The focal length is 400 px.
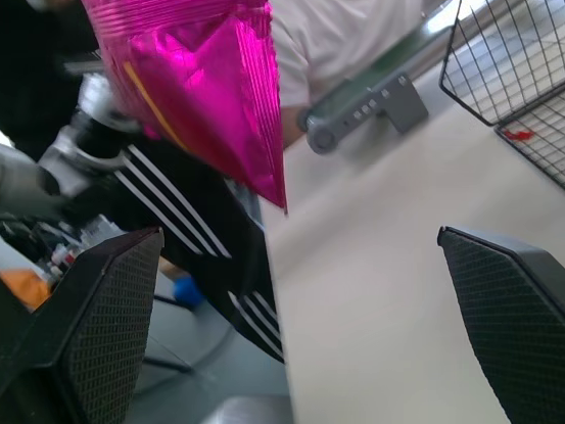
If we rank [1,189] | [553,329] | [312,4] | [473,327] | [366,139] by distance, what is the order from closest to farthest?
[553,329] → [473,327] → [1,189] → [366,139] → [312,4]

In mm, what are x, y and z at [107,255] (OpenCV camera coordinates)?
(-33, 8, 75)

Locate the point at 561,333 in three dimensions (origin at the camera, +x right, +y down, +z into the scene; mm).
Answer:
(43, 19, 63)

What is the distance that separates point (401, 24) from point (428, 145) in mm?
492

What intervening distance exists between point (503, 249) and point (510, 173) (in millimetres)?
304

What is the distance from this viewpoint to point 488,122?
0.398 m

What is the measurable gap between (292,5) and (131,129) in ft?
1.620

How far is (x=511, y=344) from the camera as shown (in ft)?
0.251

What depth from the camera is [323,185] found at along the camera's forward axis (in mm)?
542

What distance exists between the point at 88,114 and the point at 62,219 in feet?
0.343

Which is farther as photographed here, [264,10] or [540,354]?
[264,10]

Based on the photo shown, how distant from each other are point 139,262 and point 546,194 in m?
0.313

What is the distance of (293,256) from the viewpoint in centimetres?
46.0

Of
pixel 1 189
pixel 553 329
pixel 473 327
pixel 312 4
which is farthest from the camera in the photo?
pixel 312 4

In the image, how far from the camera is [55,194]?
1.198ft

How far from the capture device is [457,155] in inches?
15.83

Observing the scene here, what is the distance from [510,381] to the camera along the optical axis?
0.078m

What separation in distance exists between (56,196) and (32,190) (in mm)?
27

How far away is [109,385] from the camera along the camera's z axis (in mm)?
68

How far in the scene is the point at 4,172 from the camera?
318 mm

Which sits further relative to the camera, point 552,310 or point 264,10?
point 264,10

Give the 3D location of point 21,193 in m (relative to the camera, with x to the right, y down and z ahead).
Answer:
(-0.223, -0.016, 0.334)

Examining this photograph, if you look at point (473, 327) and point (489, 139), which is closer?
point (473, 327)
